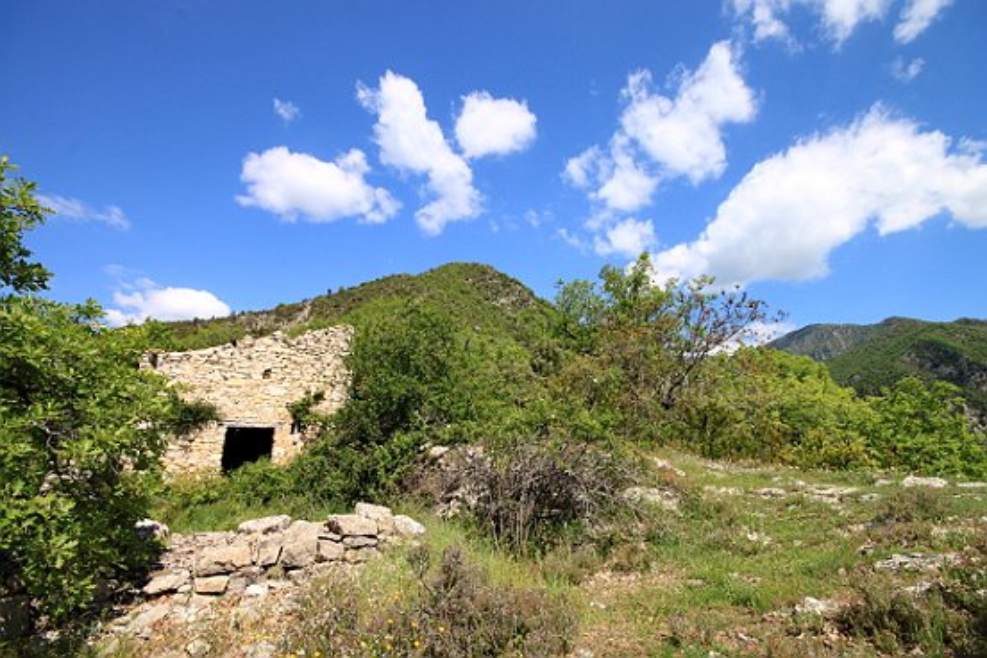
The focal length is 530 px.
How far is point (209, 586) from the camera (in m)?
5.867
